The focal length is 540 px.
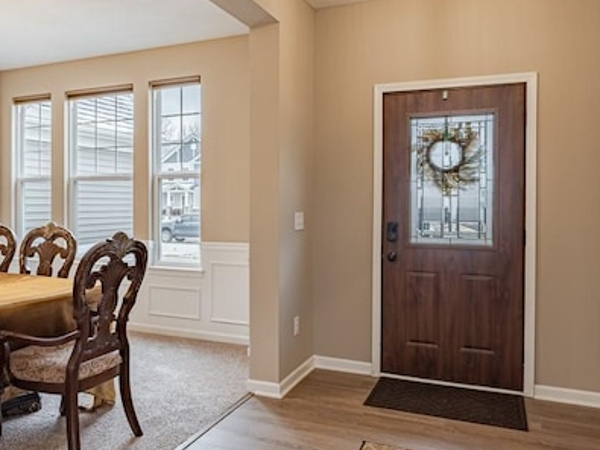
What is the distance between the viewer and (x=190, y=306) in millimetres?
4926

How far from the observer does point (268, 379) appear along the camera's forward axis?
3.47 meters

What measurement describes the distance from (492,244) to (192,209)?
262cm

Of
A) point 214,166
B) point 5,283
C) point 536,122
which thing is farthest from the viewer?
point 214,166

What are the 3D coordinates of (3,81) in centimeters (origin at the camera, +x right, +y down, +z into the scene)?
(-324, -157, 555)

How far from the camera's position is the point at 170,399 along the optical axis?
3.30 meters

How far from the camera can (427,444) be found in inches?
112

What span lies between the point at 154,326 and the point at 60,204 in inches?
63.7

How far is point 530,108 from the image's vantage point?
11.6 ft

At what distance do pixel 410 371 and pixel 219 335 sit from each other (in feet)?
5.83

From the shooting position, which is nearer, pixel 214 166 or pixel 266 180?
pixel 266 180

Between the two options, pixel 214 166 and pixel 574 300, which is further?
pixel 214 166

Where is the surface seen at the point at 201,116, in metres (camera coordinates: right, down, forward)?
(-0.90, -0.99, 4.82)

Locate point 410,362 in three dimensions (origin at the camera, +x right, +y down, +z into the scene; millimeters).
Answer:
(740, 936, 3842)

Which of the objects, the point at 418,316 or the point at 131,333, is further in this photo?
the point at 131,333

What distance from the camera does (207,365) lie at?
4.05 meters

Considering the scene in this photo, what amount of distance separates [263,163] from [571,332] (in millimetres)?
2139

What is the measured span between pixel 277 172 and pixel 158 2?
5.26 feet

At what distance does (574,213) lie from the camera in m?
3.50

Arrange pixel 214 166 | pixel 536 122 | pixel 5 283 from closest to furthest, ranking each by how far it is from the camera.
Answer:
pixel 5 283 < pixel 536 122 < pixel 214 166

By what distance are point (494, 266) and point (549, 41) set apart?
1.42 metres

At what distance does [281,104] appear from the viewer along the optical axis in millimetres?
3416

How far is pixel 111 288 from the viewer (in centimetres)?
249
